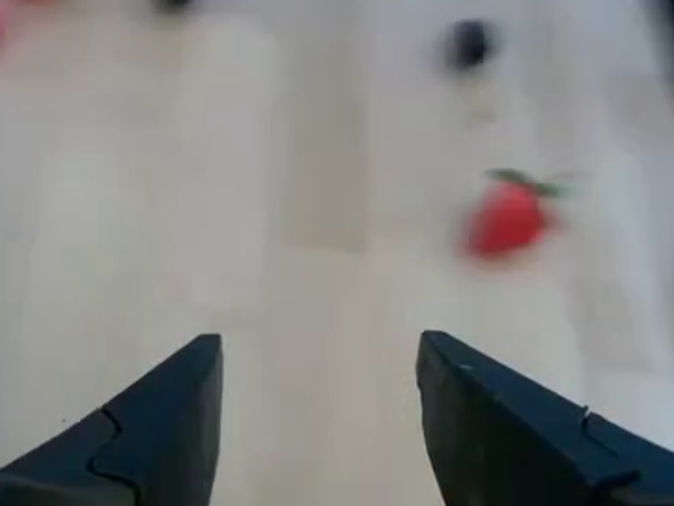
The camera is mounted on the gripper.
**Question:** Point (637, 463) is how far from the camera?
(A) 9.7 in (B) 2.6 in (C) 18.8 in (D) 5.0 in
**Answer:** B

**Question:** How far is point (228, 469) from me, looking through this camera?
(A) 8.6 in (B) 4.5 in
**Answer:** A

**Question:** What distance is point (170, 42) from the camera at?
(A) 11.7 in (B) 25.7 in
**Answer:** A

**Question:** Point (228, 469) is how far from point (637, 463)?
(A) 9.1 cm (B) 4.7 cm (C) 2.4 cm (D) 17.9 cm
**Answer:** D

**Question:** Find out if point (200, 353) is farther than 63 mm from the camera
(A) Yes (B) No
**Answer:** A

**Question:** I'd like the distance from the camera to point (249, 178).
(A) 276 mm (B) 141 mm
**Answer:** A

